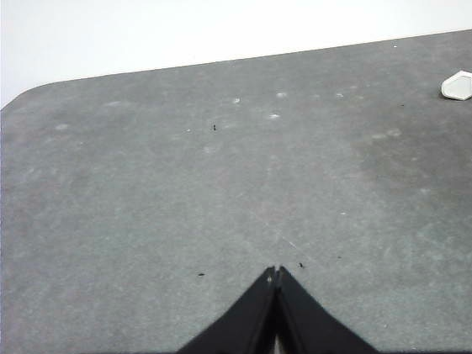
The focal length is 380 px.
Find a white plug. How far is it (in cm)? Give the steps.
Pixel: (458, 87)
Endpoints: (458, 72), (458, 99)
Size in the image = 99 - 72 = 27 px
Real size ~ 3.2 cm
Distance from the camera = focal length * real size / size in the image = 380 * 3.2 / 27 = 45.0 cm
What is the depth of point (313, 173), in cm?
37.3
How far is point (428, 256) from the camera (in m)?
0.274
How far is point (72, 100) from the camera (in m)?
0.604
